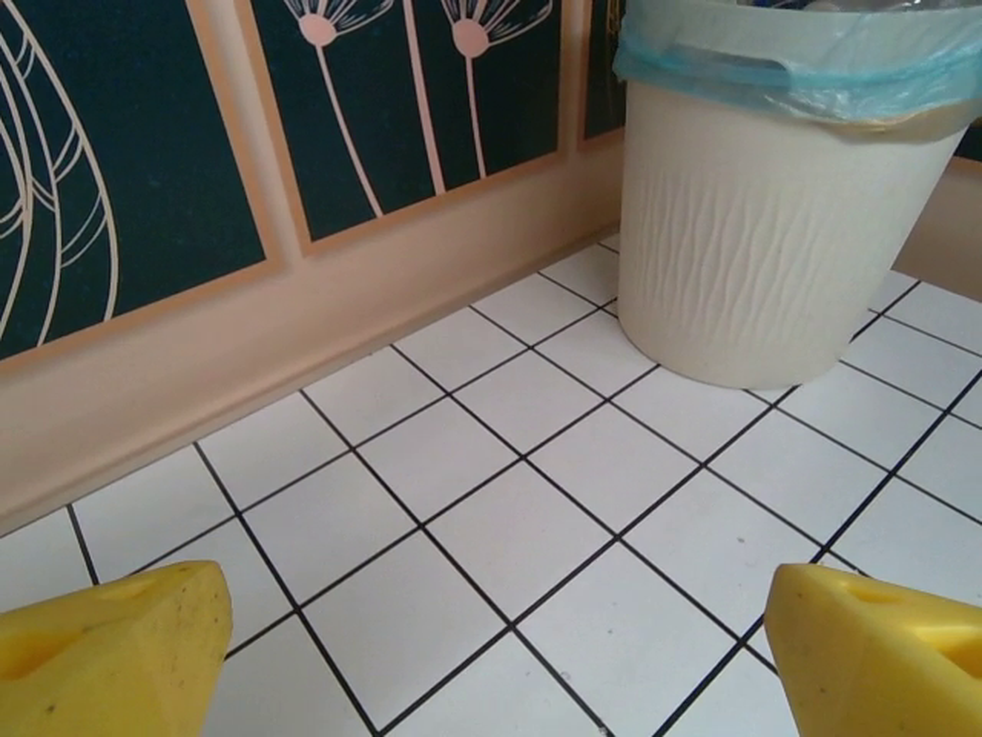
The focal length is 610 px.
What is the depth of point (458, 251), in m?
0.665
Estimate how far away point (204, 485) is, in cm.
48.1
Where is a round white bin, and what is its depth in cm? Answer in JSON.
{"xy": [764, 226], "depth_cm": 42.6}
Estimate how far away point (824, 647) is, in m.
0.079
